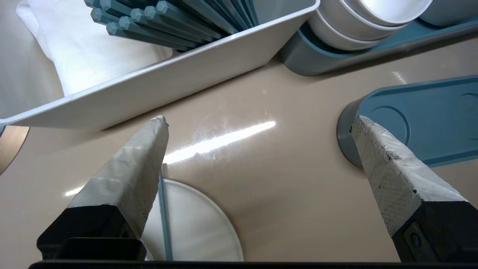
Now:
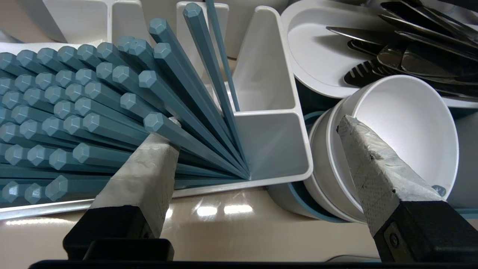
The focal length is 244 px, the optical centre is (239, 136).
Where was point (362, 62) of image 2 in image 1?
out of view
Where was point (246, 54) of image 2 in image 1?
out of view
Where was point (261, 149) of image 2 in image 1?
[271, 16]
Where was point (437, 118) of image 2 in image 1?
out of view
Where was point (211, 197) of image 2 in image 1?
[239, 80]
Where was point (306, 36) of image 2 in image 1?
out of view
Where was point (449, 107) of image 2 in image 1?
out of view
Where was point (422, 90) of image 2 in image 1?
out of view
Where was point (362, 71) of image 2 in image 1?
out of view
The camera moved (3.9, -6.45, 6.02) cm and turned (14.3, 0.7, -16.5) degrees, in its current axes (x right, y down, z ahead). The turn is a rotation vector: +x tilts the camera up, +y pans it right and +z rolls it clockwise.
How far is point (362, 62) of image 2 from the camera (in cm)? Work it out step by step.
Match in image 1: out of view, so can't triangulate
Depth ~ 26.5 cm
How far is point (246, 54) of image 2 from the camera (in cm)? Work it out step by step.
Match in image 1: out of view, so can't triangulate
Depth ~ 26.5 cm
